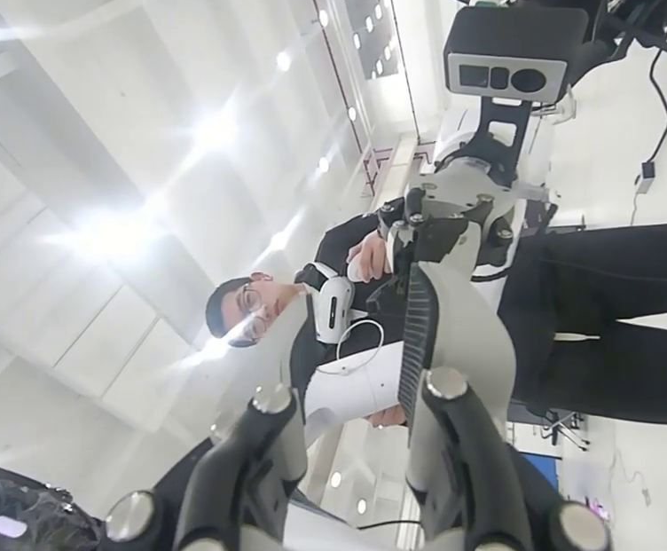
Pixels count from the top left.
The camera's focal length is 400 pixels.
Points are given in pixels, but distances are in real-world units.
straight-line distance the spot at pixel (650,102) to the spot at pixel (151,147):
4.154 meters.
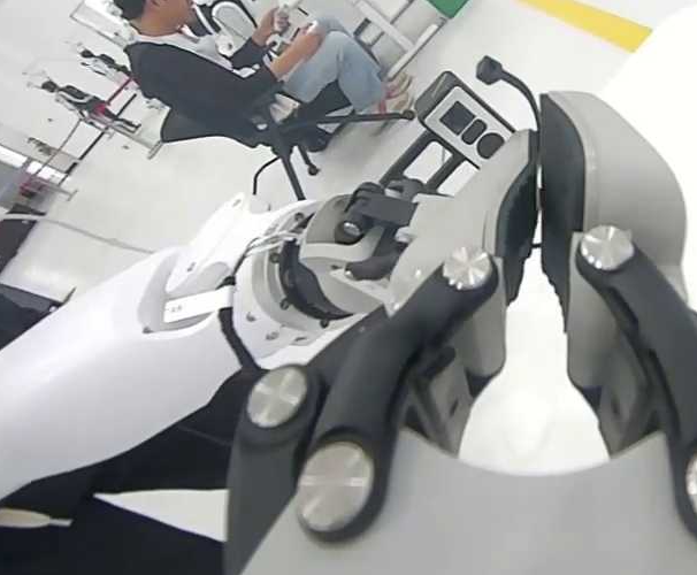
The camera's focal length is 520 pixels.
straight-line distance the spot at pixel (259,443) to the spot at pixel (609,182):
0.065 meters.
